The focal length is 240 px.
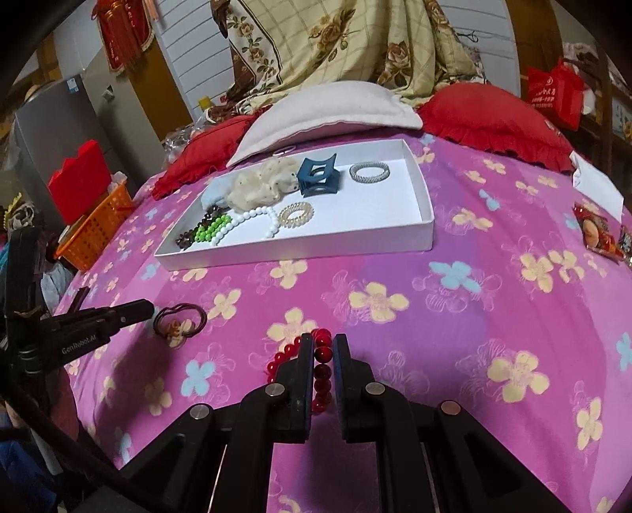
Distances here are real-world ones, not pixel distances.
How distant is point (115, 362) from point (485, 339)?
1.268 ft

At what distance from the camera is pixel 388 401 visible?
0.231ft

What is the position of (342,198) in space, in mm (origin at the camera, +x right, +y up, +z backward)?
(29, 101, -286)

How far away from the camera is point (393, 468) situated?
0.145ft

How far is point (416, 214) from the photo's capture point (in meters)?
0.235

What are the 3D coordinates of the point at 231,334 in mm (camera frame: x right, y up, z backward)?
(-76, -48, -200)

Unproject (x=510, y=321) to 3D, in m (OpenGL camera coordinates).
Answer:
(0.140, -0.030, -0.136)

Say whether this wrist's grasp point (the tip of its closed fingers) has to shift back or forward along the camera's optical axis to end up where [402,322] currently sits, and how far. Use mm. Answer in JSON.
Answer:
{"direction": "forward", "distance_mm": 36}

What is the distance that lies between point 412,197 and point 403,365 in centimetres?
19.5

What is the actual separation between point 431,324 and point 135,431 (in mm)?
283

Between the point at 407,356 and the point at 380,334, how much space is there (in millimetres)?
26

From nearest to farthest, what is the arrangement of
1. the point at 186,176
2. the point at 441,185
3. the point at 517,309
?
the point at 517,309, the point at 441,185, the point at 186,176

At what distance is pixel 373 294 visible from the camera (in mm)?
188

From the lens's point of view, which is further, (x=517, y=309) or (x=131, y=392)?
(x=131, y=392)

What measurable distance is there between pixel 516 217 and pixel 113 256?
2.484 feet

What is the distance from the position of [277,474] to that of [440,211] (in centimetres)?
27.4

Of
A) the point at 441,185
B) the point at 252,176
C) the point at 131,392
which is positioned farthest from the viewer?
the point at 252,176

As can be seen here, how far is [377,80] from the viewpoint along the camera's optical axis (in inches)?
27.05

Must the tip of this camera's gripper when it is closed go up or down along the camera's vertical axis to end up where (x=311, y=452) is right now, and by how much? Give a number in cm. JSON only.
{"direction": "down", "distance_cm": 7.0}

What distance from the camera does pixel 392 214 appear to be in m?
0.244

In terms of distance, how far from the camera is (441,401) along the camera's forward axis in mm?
123

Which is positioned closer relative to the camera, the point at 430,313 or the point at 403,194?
the point at 430,313

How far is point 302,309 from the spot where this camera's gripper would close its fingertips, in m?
0.071

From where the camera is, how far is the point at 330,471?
0.369 ft

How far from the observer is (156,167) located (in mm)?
1338

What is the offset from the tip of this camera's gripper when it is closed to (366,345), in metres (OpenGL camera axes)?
(0.032, -0.009, -0.033)

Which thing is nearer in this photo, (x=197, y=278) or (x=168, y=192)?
(x=197, y=278)
